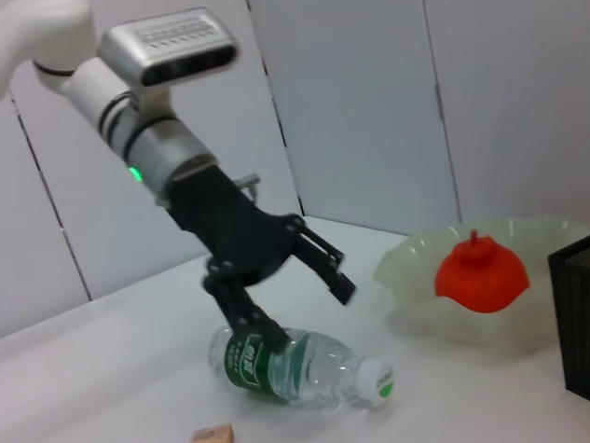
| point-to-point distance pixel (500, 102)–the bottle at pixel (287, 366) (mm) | 363 |
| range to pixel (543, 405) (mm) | 418 |
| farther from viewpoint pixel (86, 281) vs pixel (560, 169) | pixel (86, 281) |
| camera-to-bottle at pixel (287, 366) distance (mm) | 472 |
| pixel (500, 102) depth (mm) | 608 |
